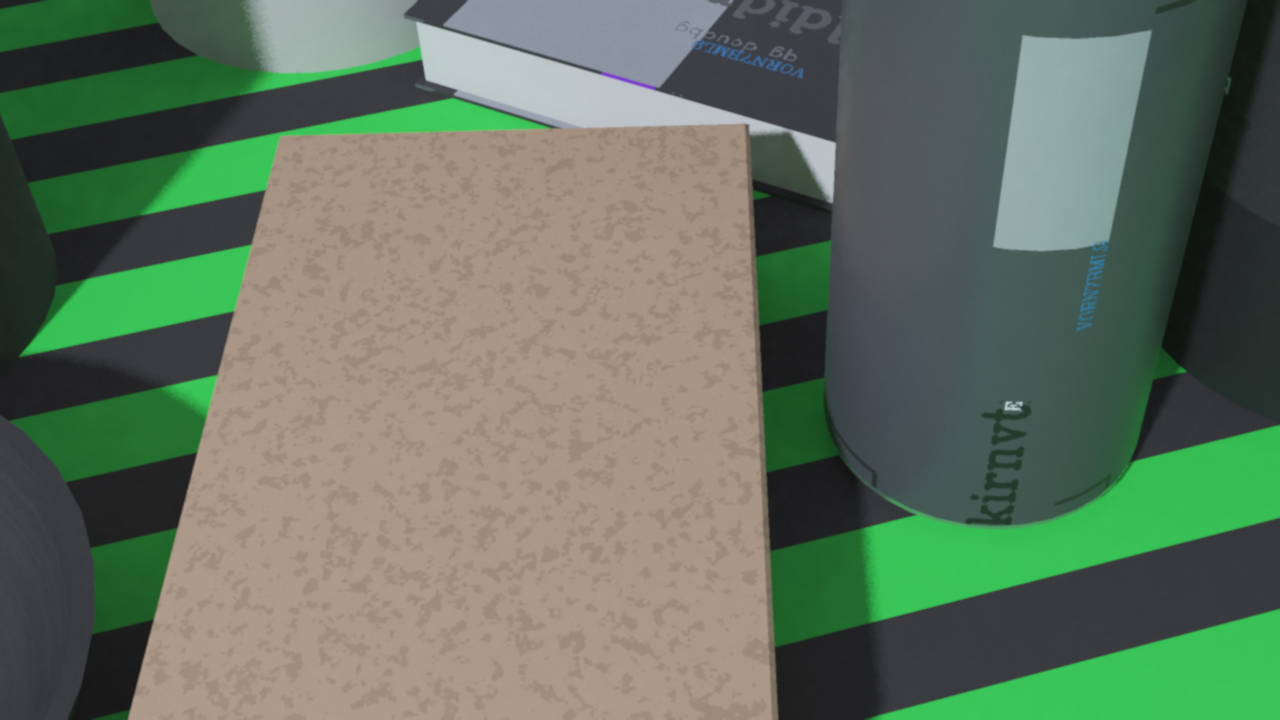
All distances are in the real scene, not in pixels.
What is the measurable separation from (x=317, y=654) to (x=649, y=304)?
0.08 m

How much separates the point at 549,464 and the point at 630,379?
2.0cm

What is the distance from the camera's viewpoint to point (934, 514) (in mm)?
273

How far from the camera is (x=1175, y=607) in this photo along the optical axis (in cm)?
26.5

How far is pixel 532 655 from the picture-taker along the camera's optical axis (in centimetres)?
22.6

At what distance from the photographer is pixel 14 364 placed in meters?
0.32

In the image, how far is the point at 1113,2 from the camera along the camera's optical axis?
7.92 inches

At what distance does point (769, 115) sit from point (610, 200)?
0.167 feet

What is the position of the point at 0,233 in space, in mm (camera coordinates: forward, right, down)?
(304, -115, -23)

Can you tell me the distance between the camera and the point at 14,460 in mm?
257

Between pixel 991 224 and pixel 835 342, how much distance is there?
4.9 cm

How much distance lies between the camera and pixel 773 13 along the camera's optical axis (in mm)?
350

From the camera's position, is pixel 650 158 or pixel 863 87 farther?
pixel 650 158

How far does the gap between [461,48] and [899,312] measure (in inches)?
5.71

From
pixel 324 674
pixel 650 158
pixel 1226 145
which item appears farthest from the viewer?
pixel 650 158

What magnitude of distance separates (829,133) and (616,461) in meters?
0.10

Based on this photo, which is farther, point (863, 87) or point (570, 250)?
point (570, 250)

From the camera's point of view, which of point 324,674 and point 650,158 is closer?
point 324,674

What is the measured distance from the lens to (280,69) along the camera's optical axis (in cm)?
37.4

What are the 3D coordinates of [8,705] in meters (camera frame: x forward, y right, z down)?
(0.250, -0.093, 0.051)

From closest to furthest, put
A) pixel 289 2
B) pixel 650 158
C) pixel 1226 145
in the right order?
pixel 1226 145 → pixel 650 158 → pixel 289 2

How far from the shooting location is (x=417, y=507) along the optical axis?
24.5 centimetres

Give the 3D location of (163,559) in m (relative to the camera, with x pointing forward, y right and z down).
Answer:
(0.281, -0.079, 0.033)
